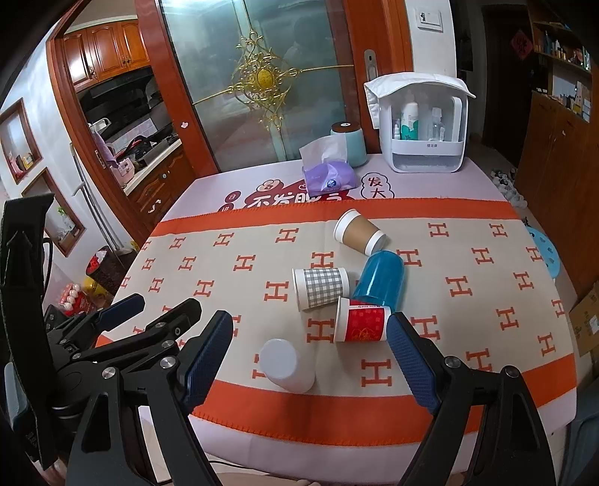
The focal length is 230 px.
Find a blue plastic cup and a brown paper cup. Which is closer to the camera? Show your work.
Blue plastic cup: at (379, 284), depth ≈ 34.8 cm
Brown paper cup: at (354, 230), depth ≈ 44.1 cm
Compare the depths: 34.8 < 44.1
Closer to the camera: blue plastic cup
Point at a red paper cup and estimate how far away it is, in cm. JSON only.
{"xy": [360, 321], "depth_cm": 31.2}
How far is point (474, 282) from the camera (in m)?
0.369
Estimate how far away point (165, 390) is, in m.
0.059
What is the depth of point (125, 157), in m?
1.263
